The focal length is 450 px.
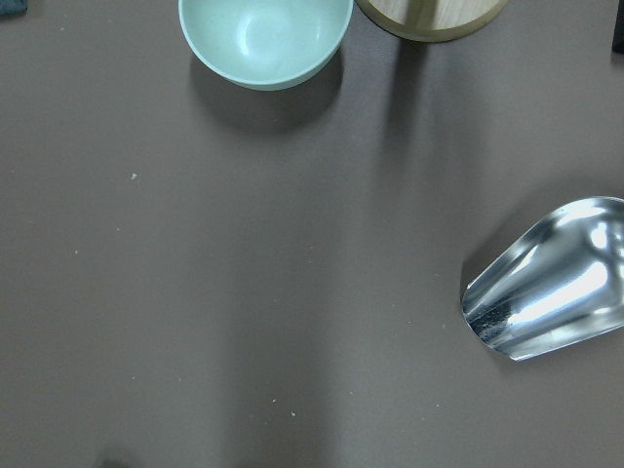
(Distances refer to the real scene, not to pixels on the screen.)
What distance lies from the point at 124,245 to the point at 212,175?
99 mm

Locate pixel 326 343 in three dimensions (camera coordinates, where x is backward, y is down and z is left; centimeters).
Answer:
(-37.6, 9.3, -1.1)

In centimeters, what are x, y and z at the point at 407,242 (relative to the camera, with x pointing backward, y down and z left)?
(-37.7, 0.8, -7.8)

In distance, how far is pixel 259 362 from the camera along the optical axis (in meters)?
0.379

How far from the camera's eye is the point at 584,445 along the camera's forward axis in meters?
0.354

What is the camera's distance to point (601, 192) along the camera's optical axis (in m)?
0.368

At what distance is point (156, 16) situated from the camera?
0.409 m

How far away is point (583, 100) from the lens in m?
0.374

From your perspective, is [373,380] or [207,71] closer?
[373,380]

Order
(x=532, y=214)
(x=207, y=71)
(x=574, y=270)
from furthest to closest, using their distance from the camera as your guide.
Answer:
(x=207, y=71), (x=532, y=214), (x=574, y=270)

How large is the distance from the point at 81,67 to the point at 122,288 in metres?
0.205

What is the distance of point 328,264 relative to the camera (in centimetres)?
38.0

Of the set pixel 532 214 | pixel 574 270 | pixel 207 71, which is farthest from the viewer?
pixel 207 71

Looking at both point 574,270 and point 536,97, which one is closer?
point 574,270

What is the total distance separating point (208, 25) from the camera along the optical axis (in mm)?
370

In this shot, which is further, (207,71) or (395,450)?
(207,71)

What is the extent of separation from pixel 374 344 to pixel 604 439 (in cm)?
19.4

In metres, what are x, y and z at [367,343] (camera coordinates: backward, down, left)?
(-0.373, 0.092, -0.045)

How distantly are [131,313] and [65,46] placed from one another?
25.2 cm

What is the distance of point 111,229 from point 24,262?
0.085 meters

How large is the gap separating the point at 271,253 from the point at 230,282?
0.043 meters

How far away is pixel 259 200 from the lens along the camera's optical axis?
0.389 meters

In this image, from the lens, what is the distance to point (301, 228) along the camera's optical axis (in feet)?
1.261
